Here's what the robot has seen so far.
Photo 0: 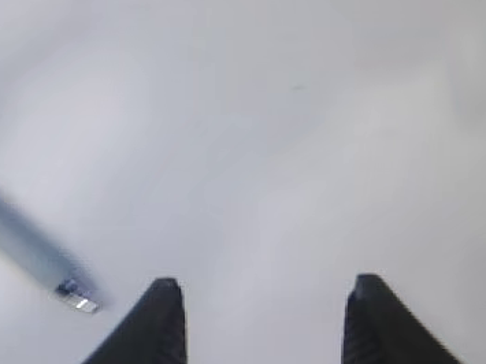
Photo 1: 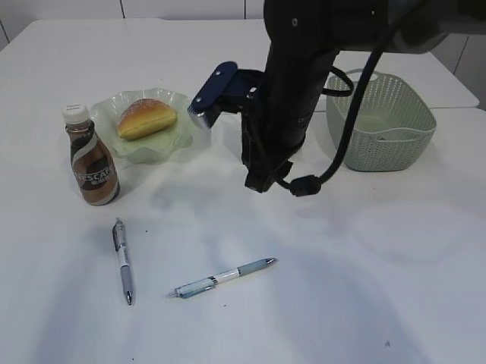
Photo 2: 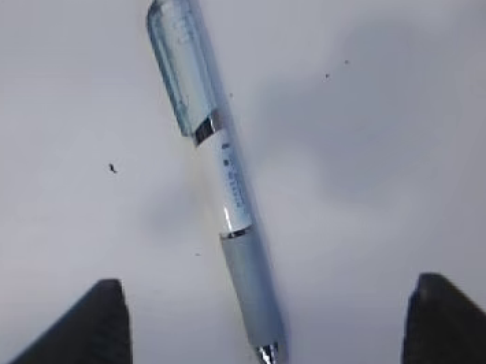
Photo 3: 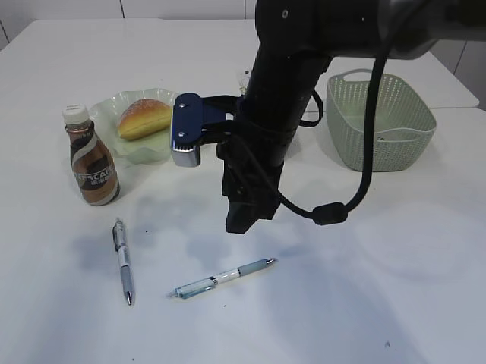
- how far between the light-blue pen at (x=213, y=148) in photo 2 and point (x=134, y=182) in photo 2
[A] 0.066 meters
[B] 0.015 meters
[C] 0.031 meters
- [C]
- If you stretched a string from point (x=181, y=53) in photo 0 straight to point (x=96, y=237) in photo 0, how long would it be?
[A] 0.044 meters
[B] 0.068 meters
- [B]
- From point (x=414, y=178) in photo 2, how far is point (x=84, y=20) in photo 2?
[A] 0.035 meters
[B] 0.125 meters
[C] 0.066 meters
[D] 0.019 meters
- [B]
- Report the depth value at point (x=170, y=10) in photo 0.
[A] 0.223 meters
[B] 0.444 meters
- [A]
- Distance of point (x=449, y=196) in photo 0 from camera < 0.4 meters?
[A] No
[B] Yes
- [B]
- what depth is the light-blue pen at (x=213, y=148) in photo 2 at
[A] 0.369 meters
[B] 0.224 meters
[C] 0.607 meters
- [B]
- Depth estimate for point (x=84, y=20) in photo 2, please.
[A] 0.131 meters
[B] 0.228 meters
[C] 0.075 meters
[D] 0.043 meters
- [B]
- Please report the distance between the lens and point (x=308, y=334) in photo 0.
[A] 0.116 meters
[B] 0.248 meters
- [B]
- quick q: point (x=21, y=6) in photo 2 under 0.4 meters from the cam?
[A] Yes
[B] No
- [A]
